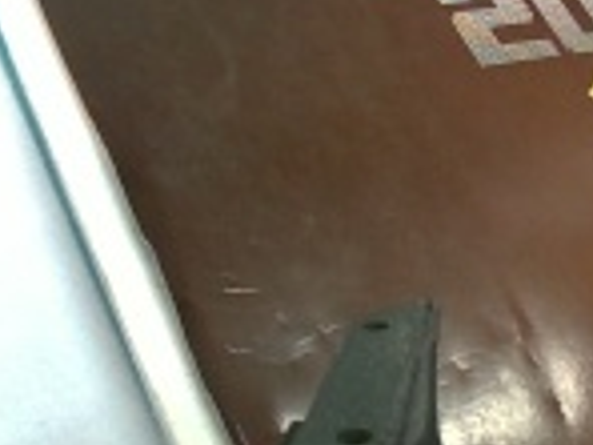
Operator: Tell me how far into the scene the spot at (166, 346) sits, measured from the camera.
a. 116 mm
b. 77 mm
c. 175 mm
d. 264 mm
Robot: a
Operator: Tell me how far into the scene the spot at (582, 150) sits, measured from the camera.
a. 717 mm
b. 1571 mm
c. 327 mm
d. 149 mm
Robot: d
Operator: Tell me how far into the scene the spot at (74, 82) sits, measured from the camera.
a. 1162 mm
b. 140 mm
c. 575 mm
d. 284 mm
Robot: b
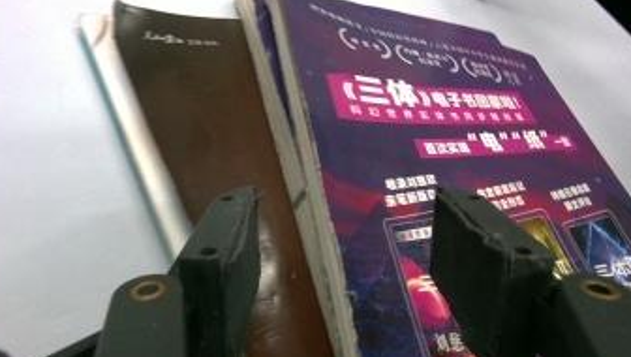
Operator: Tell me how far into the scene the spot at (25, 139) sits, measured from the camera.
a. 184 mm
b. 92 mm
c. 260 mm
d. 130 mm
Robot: d
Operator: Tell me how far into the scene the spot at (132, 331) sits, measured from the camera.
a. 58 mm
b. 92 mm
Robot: a
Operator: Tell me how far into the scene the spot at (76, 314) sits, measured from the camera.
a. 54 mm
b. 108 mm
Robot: b
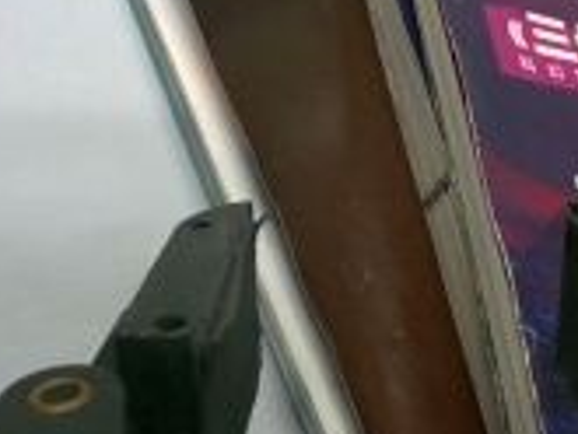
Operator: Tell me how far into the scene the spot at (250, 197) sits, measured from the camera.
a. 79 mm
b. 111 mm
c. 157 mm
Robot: c
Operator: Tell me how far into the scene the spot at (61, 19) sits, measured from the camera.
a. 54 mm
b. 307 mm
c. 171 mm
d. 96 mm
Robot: c
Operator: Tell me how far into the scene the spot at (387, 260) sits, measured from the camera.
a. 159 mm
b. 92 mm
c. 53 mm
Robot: a
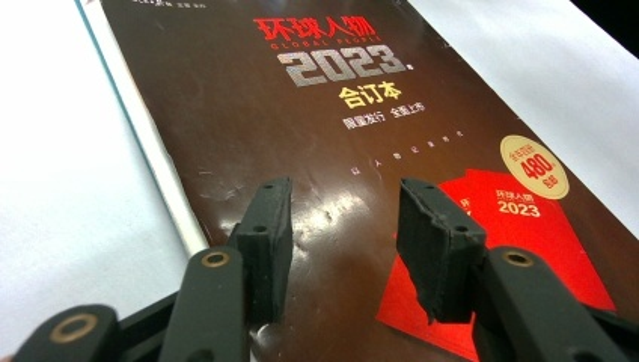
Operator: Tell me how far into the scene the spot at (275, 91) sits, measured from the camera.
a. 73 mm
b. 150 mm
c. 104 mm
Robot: b
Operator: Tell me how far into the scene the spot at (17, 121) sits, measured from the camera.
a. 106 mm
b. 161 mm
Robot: a
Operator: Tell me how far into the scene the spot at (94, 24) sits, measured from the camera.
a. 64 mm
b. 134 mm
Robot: b
